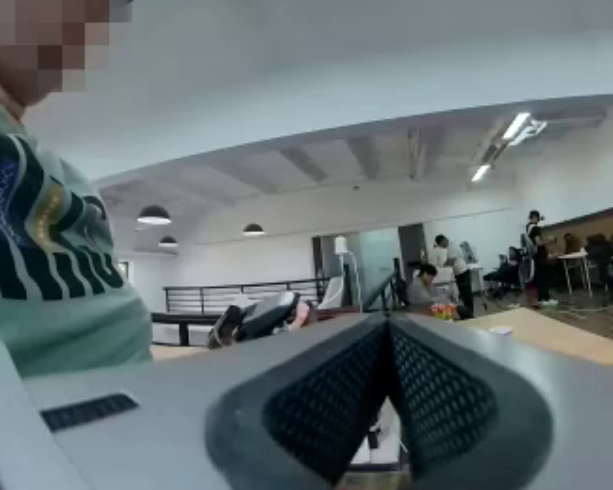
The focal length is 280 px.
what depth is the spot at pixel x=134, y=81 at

About 263 centimetres

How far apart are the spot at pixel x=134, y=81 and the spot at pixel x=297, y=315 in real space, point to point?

About 337 centimetres

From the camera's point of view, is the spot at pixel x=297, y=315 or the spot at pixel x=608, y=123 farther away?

The spot at pixel x=608, y=123

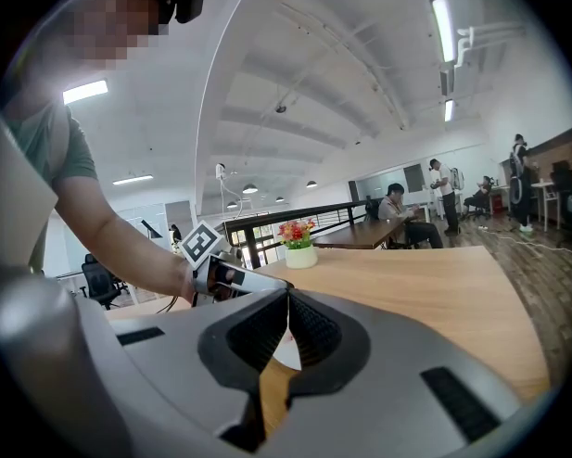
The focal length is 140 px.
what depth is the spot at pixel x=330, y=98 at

About 255 centimetres

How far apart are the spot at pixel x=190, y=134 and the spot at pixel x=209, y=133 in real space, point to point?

About 273 centimetres

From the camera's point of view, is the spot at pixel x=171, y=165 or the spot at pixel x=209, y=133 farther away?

The spot at pixel x=171, y=165

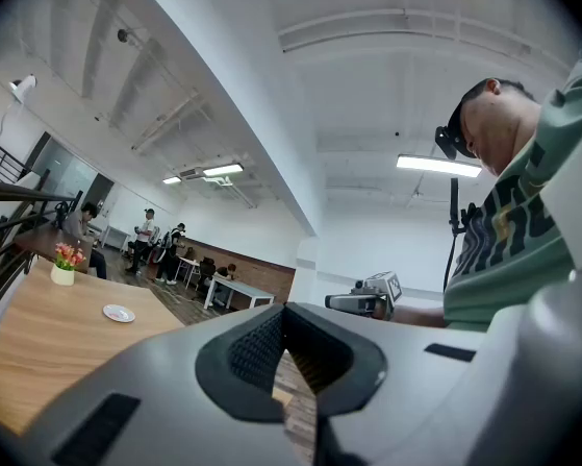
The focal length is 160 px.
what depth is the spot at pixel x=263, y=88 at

About 109 centimetres

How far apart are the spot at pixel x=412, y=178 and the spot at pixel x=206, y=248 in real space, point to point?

About 552 centimetres

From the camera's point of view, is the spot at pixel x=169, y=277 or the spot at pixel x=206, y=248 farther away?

The spot at pixel x=206, y=248

